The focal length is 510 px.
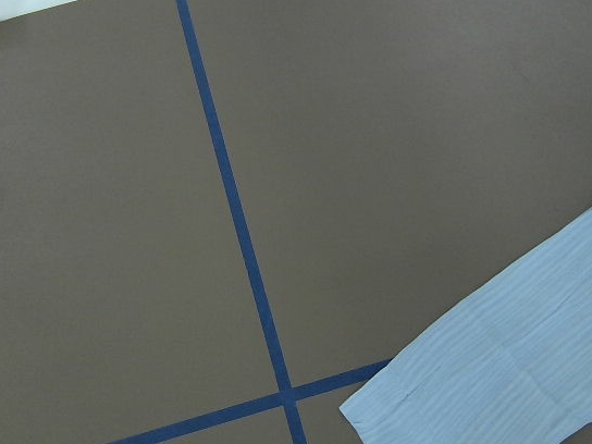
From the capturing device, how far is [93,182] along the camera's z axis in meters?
0.434

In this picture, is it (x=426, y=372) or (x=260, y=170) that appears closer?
(x=426, y=372)

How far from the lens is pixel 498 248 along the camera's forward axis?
0.419 m

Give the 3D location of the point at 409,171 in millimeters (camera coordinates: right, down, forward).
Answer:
(97, -43, 434)

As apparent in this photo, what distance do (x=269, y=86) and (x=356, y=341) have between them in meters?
0.233

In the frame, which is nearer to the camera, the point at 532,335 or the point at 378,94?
the point at 532,335

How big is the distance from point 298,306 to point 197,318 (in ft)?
0.269

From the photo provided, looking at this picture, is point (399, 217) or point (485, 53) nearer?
point (399, 217)

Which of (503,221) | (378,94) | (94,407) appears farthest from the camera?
(378,94)

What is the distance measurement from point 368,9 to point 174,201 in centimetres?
25.3

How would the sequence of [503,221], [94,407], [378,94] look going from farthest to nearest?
[378,94], [503,221], [94,407]

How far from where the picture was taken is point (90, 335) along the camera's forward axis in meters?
0.405

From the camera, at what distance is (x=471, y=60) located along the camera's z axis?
45.7 centimetres

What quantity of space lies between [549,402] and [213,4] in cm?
44.4

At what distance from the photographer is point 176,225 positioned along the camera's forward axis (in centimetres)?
42.5

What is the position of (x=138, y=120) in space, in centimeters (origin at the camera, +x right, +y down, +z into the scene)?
(-14.0, -9.1, 44.7)

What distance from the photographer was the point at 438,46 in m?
0.461

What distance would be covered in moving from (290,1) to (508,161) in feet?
0.810

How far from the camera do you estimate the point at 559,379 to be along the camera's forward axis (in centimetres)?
39.4

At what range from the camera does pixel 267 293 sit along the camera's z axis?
16.21 inches

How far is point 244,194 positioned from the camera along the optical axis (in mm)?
431

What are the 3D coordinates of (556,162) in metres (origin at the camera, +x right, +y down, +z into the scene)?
(0.222, -0.051, 0.435)

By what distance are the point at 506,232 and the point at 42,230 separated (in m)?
0.388
